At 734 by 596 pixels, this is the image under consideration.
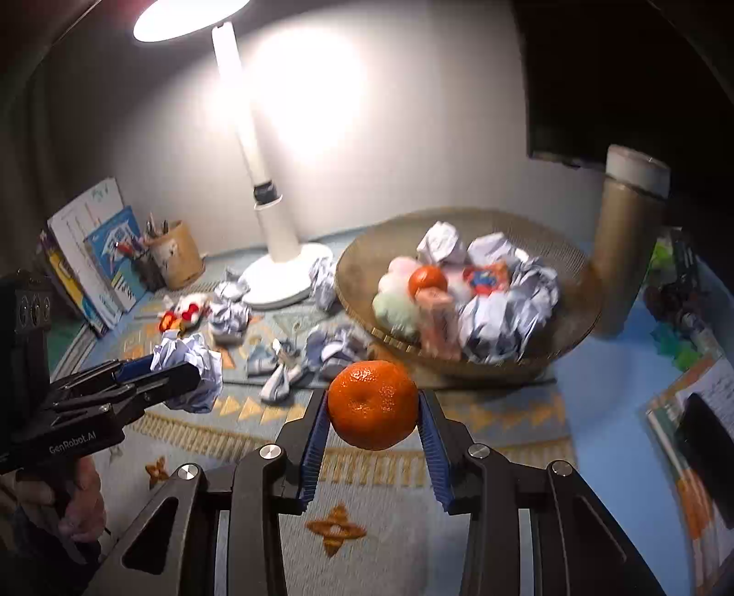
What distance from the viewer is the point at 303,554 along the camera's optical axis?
0.149 metres

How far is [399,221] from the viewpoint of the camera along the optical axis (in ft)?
1.134

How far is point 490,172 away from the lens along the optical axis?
0.357 m

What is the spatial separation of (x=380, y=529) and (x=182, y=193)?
0.620 metres

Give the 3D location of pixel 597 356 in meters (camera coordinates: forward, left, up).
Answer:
(0.224, -0.237, -0.033)

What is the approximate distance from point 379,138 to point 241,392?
384 mm

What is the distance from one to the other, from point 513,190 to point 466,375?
342 millimetres

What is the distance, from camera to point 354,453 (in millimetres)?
208

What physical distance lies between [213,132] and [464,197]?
17.35 inches

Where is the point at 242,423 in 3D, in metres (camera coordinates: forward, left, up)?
(0.241, 0.123, -0.095)

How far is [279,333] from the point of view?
331 mm

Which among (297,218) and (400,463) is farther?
(297,218)

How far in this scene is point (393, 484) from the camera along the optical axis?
0.184 m

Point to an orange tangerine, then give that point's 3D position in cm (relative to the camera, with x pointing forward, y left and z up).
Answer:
(373, 404), at (10.4, -0.1, -3.0)

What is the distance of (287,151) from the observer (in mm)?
373

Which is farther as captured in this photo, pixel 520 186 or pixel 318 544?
pixel 520 186

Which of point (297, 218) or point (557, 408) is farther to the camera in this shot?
point (297, 218)

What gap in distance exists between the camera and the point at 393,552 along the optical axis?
0.145 m
